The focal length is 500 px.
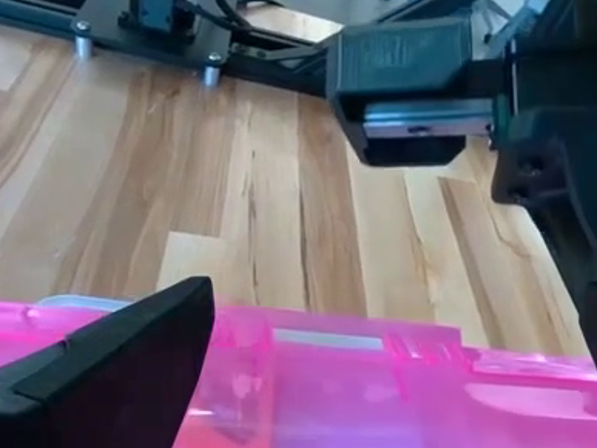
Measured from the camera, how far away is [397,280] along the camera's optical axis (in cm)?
35.4

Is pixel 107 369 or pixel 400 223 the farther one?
pixel 400 223

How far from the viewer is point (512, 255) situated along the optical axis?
1.326ft

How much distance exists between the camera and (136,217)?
0.34 meters

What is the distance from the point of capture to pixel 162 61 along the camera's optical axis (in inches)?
18.04

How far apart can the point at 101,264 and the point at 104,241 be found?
0.02 meters

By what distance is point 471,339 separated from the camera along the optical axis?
0.33 metres

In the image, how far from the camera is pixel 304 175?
1.347 feet

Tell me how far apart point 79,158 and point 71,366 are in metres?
0.33

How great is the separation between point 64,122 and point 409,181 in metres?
0.28

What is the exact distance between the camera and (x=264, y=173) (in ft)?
1.31

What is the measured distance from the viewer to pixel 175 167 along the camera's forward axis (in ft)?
1.25

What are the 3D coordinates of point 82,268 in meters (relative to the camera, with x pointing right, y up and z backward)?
(-0.123, -0.025, -0.305)

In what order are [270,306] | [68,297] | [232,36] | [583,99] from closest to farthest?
[583,99], [68,297], [270,306], [232,36]

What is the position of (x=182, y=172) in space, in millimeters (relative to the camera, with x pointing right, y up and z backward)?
(-83, 38, -380)

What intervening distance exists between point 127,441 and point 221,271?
0.25 m

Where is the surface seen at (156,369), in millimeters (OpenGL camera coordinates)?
(-23, -24, -86)

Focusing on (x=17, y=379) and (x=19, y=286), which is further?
(x=19, y=286)

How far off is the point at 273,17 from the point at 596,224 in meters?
0.52

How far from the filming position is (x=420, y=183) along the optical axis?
17.42 inches

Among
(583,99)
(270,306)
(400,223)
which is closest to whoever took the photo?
(583,99)

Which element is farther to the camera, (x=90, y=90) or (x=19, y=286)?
(x=90, y=90)

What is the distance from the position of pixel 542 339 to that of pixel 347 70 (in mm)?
298
